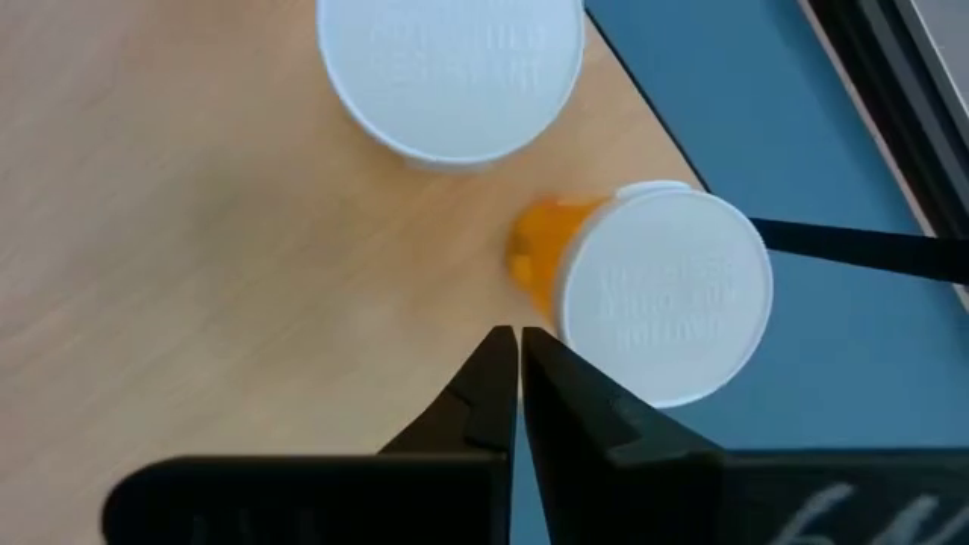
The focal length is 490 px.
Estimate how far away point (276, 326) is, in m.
0.151
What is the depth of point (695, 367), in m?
0.100
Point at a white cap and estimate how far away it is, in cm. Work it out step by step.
Pixel: (451, 70)
Edges: (332, 83), (574, 83)
Apparent size = 574 − 332 = 242 px
Actual size ≈ 4.2 cm
Depth = focal length × actual size ÷ apparent size = 490 × 4.2 ÷ 242 = 8.5 cm
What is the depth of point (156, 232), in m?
0.141
